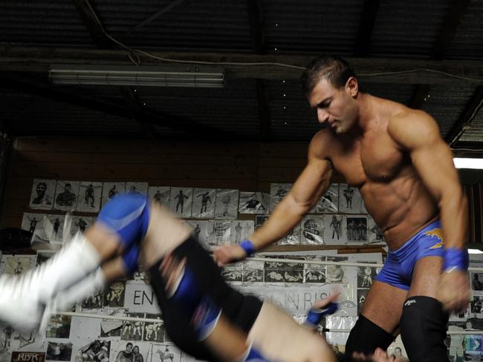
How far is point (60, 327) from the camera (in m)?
5.273
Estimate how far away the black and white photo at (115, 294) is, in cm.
530.1
